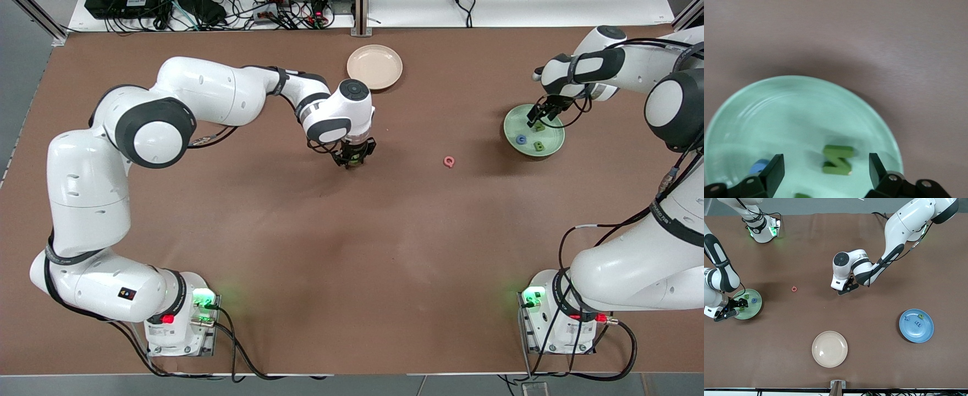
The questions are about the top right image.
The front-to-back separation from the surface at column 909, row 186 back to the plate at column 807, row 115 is 2.4 inches.
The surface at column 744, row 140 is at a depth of 6.9 inches.
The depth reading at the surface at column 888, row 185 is 3.9 inches.
